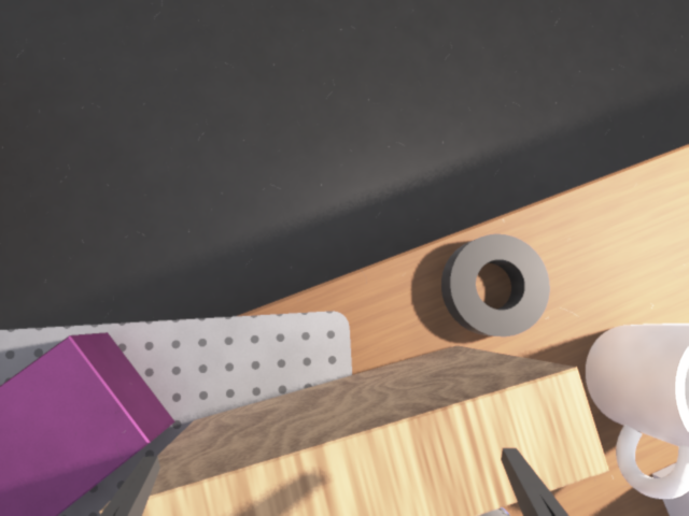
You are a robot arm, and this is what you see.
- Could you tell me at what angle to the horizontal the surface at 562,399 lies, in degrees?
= 0
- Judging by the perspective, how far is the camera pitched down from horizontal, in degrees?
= 81
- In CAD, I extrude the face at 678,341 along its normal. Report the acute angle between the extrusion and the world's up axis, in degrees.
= 90
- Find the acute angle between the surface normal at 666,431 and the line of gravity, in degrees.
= 89
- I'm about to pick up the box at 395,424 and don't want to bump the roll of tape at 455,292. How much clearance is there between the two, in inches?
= 0.5
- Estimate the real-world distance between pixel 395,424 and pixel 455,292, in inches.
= 5.5
